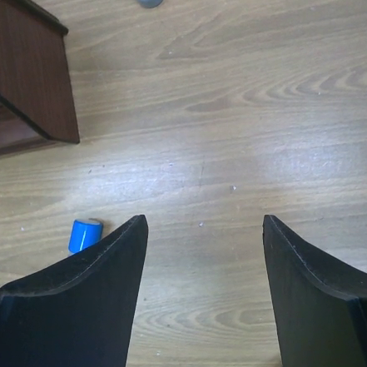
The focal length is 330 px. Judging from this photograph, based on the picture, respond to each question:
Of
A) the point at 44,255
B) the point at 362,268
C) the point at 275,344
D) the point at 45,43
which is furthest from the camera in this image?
the point at 44,255

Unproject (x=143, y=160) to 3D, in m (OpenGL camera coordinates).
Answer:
(-0.041, 0.023, -0.344)

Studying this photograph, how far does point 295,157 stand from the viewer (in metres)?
0.30

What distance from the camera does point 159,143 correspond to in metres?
0.34

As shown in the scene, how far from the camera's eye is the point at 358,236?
0.940 ft

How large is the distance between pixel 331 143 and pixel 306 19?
122 millimetres

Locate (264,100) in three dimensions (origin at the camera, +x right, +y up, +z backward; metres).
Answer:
(0.079, 0.081, -0.310)

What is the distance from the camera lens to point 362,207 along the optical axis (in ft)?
0.94

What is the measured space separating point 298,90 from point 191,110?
0.11 metres

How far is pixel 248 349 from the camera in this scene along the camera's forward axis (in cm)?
31.4

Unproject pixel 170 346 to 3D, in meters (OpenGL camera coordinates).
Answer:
(-0.013, -0.166, -0.336)

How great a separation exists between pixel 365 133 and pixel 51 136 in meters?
0.29

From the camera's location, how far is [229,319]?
0.32 m

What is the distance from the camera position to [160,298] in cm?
33.9

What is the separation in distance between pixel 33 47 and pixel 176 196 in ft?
0.64

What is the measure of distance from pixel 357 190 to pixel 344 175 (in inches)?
0.70

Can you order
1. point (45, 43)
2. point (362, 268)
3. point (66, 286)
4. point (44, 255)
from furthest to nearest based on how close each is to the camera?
point (44, 255)
point (45, 43)
point (362, 268)
point (66, 286)

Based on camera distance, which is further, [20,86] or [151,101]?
[151,101]

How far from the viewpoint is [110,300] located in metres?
0.10

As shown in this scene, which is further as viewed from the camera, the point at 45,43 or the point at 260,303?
the point at 45,43

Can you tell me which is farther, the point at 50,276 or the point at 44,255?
the point at 44,255

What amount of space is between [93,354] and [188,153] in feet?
0.84

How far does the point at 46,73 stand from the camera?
328 mm
